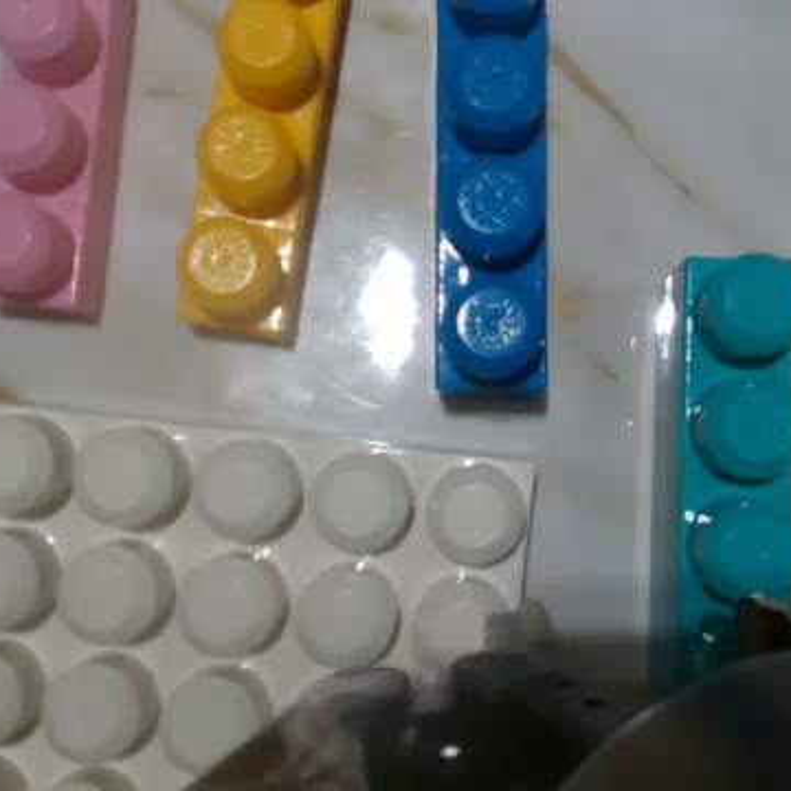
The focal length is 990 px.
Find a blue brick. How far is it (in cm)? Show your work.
Pixel: (493, 143)
Opposite edges: (438, 197), (546, 197)
Apparent size = 546 - 438 = 108 px
True size ≈ 2.8 cm
Depth = focal length × true size / apparent size = 990 × 2.8 / 108 = 25.7 cm
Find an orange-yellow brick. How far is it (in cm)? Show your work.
Pixel: (244, 251)
Opposite edges: (199, 151), (318, 172)
Apparent size = √((318 - 199)² + (172 - 151)²) = 121 px
True size ≈ 3.6 cm
Depth = focal length × true size / apparent size = 990 × 3.6 / 121 = 29.5 cm
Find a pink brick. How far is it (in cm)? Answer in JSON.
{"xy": [49, 119], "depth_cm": 27.5}
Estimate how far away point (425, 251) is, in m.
0.313
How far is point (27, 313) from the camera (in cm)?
30.9
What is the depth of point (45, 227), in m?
0.276
